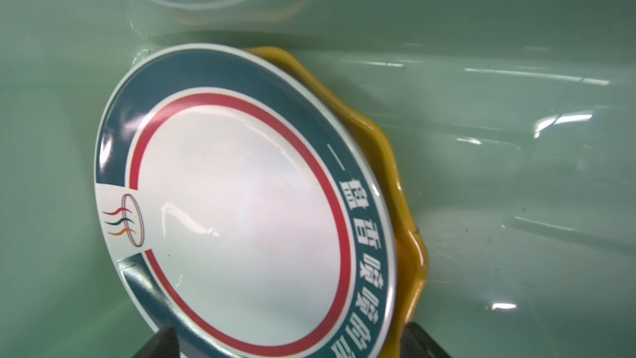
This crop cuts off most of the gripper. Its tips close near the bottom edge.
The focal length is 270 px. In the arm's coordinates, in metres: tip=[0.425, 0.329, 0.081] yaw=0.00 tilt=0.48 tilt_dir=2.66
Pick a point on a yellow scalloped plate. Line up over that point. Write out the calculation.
Yellow scalloped plate: at (403, 249)
Going straight down, the gripper lands at: (312, 286)
Error right in the image ≈ 0.035 m
Error up in the image ≈ 0.024 m
Image right, in the arm's axes = (cos(yaw), sin(yaw)) = (cos(0.00), sin(0.00)) = (1.000, 0.000)
Image up, in the arm's axes = (-sin(yaw), cos(yaw)) = (0.000, 1.000)
Move = error right × image right + error up × image up = 0.035 × (1.000, 0.000) + 0.024 × (0.000, 1.000) = (0.035, 0.024) m
New position = tip + move = (0.425, 0.329) + (0.035, 0.024) = (0.460, 0.353) m
Distance to move = √(0.035² + 0.024²) = 0.042 m
Already lined up (within 0.02 m)? 0.042 ≥ 0.02, so no
